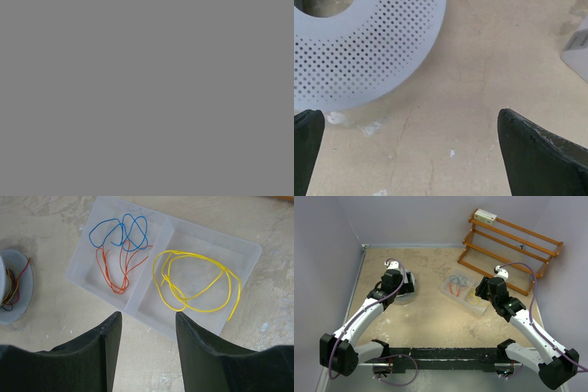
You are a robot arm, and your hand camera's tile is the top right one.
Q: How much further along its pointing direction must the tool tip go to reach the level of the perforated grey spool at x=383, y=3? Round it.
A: Something like 0.11 metres.
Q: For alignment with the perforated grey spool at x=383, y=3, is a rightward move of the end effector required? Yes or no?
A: No.
